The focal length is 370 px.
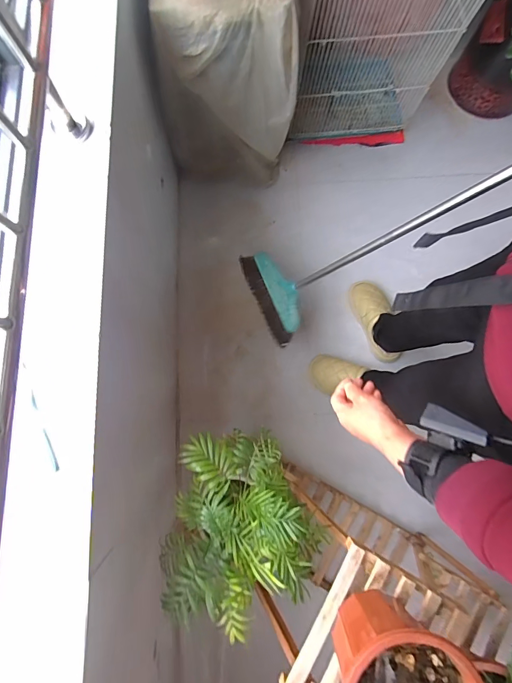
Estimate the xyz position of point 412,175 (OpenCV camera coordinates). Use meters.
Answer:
(0.609, -0.662, 1.414)

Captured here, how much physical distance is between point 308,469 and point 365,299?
0.564 m

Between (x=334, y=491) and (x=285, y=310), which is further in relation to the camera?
(x=334, y=491)

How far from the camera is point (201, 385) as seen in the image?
3.925 ft

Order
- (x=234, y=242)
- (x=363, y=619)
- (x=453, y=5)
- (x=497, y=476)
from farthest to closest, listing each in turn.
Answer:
(x=234, y=242) > (x=453, y=5) > (x=363, y=619) > (x=497, y=476)

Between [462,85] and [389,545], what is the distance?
162.7 centimetres

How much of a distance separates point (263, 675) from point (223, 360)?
3.408 feet

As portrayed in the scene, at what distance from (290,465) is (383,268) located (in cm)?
71.4

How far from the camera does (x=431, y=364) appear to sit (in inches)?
29.45

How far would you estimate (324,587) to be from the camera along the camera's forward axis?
1115 millimetres

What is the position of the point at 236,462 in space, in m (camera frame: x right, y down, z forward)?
(-0.037, 0.209, 0.689)

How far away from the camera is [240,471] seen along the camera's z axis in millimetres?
694

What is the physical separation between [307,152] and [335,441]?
1.048 metres

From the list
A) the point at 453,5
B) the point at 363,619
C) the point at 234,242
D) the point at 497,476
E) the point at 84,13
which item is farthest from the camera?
the point at 234,242

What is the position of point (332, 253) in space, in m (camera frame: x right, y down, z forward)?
(0.291, -0.350, 1.400)

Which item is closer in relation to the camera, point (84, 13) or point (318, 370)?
point (84, 13)

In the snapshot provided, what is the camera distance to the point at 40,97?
1.675 ft

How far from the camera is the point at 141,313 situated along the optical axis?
1.146 meters

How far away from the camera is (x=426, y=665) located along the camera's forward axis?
22.24 inches

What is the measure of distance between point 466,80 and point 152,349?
60.19 inches

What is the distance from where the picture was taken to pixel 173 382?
1.176m

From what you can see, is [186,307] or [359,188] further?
[359,188]

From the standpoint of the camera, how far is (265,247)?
4.389 feet
